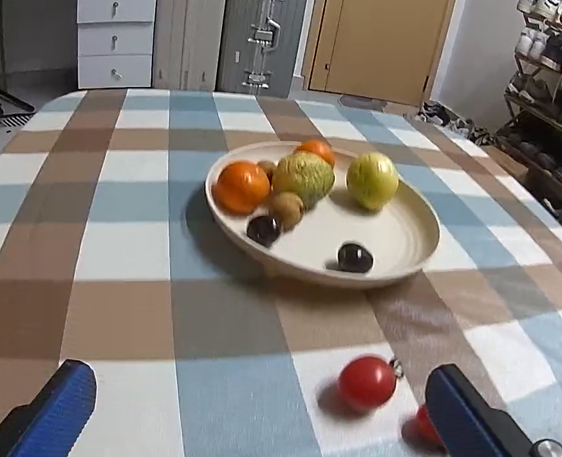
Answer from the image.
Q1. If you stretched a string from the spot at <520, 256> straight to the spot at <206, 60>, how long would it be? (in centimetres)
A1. 162

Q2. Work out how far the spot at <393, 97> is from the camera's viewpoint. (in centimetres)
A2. 256

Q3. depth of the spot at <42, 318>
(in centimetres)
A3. 20

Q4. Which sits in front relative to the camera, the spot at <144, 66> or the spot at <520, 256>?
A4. spot at <520, 256>

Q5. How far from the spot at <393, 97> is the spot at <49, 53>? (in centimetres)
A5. 219

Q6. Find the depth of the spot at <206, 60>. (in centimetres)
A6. 166

